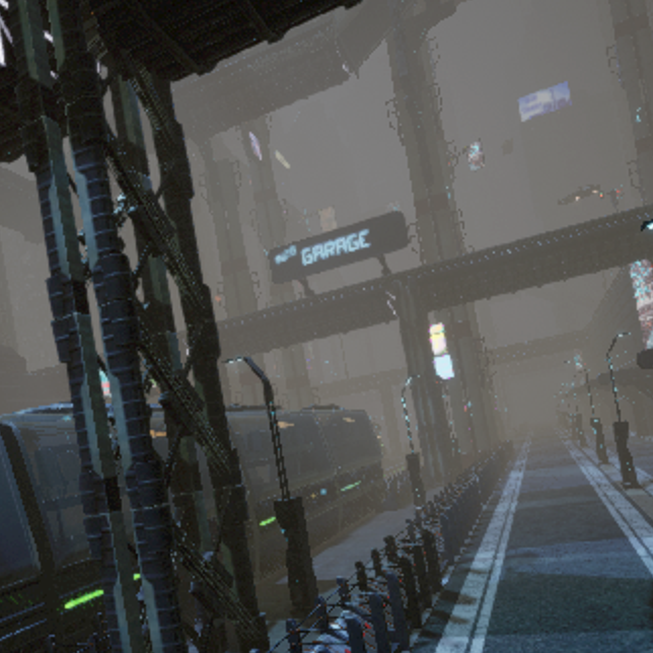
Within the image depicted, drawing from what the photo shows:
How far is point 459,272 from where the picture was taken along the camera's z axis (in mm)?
37426

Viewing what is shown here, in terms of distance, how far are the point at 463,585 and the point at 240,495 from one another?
5.86 m

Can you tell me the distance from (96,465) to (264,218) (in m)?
56.6

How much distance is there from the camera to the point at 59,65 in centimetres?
993

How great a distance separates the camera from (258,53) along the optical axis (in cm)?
4711

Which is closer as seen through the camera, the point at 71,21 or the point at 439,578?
the point at 71,21

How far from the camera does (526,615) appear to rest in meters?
11.1

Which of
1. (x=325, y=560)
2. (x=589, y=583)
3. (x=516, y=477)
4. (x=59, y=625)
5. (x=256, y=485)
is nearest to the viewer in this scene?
(x=59, y=625)

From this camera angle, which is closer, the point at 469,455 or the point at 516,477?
the point at 516,477

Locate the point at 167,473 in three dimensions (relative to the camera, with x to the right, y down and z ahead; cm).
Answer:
(-238, 221, 921)

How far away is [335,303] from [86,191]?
29.9m

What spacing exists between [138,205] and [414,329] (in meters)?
31.5

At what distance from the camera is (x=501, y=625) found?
35.1 ft

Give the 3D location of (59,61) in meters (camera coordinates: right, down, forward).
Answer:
(-3.98, -3.80, 9.94)

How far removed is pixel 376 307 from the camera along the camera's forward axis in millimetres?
38520

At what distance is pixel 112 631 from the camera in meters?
8.64

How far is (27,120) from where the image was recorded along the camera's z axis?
32.8 feet

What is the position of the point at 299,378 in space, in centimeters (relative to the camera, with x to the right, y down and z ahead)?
(-280, 521, 6121)

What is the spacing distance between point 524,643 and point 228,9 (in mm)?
10563

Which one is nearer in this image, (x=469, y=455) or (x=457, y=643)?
(x=457, y=643)

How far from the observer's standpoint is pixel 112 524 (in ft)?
29.1

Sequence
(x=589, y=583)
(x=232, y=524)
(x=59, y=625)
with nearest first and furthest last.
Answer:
(x=59, y=625)
(x=232, y=524)
(x=589, y=583)

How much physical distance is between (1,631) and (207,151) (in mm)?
48619
